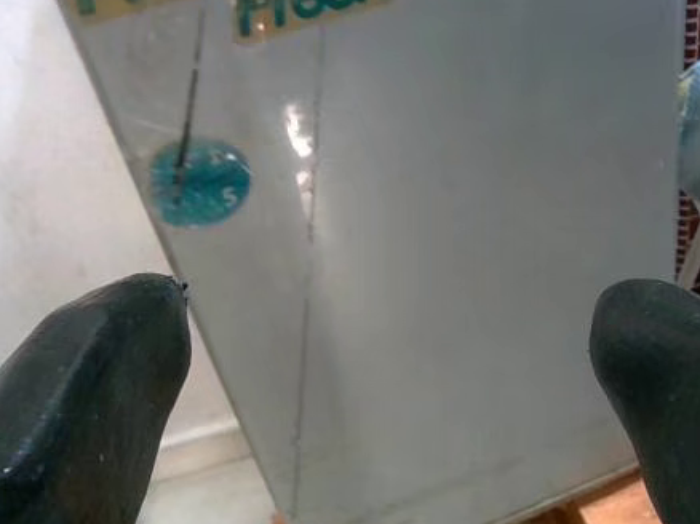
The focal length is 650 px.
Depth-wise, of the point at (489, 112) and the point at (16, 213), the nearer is the point at (489, 112).
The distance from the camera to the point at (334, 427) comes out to 61.3 cm.
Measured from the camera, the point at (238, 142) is 47.2 cm away.
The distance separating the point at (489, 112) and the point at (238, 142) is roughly 19.7 cm.
